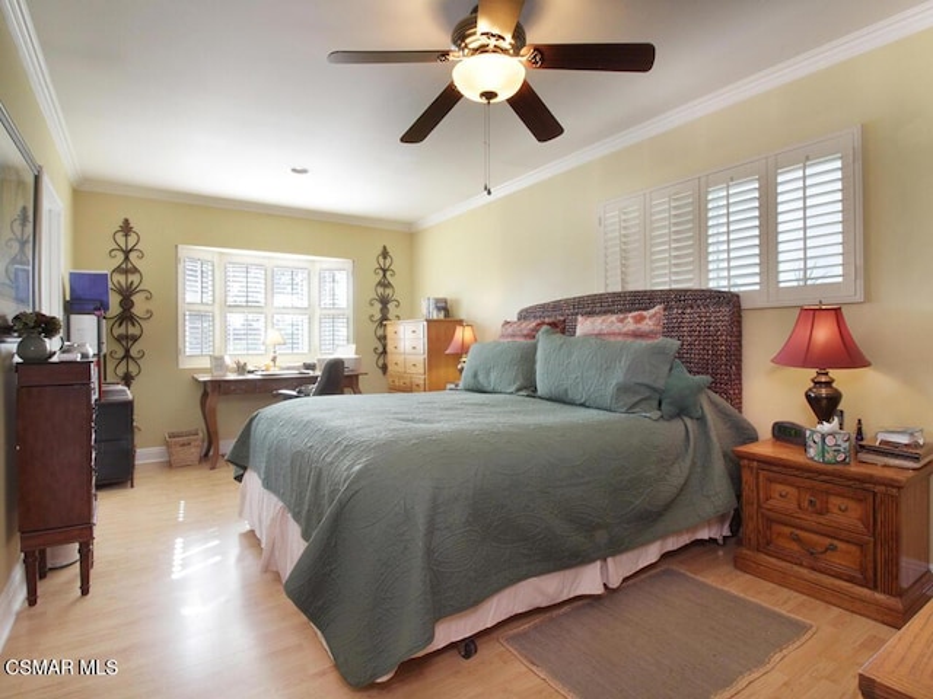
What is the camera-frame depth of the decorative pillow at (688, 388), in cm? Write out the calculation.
Edge pixels: (680, 360), (664, 418)
True span parallel to the image plane: about 29.5 cm
Span in the image = sqrt((680 - 664)^2 + (418 - 360)^2) = 60 px
Focal length: about 500 px
Distance = focal length * true span / span in the image = 500 * 29.5 / 60 = 245.8 cm
